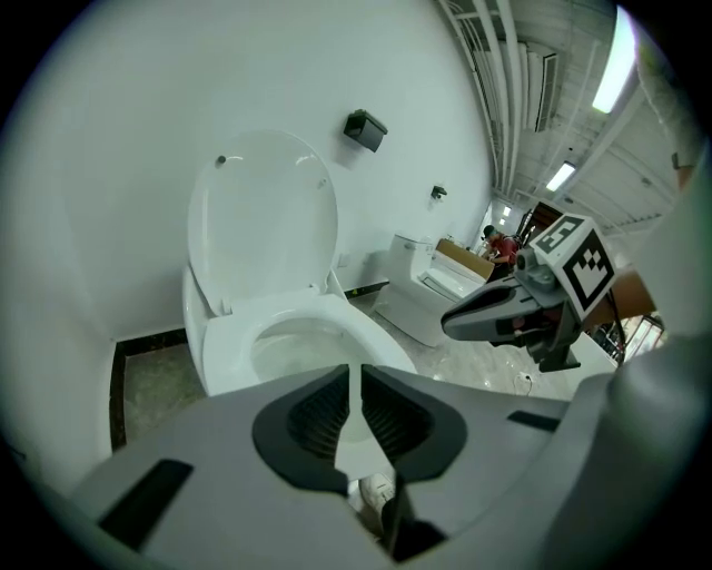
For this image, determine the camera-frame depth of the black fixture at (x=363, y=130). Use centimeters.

56.2

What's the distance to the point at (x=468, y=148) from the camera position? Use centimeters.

138.1

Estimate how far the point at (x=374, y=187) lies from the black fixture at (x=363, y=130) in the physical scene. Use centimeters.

36.4

